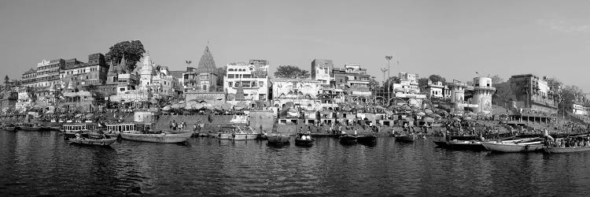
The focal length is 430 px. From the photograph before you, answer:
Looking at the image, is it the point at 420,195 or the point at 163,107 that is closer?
the point at 420,195

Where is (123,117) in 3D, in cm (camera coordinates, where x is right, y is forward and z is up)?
(-2522, 6366, -271)

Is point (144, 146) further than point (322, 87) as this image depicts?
No

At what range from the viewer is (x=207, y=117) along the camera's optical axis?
191 ft

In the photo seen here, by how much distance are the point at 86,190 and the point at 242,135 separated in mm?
27135

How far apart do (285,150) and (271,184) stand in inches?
659

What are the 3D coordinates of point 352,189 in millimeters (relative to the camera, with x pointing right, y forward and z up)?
(2870, 21531, -4509)

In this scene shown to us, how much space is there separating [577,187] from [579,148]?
19627 millimetres

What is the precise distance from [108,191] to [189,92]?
50339 millimetres

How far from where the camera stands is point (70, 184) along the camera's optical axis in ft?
70.1

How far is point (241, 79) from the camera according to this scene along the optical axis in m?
73.6

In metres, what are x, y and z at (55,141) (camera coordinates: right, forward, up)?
(-24.55, 44.47, -4.39)

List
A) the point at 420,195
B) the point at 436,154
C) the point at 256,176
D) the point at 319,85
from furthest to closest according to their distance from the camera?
1. the point at 319,85
2. the point at 436,154
3. the point at 256,176
4. the point at 420,195

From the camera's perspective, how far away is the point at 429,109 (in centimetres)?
6975

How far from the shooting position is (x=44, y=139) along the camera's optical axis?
156 ft

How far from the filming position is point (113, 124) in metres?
56.4

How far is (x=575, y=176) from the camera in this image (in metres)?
26.6

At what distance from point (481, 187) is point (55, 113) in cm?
7339

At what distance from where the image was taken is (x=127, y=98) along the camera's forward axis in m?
76.7

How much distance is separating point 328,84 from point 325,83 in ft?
2.43

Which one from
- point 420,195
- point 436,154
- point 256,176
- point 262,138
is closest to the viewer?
point 420,195

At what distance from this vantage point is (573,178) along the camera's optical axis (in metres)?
26.1

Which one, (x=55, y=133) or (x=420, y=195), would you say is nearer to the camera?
(x=420, y=195)
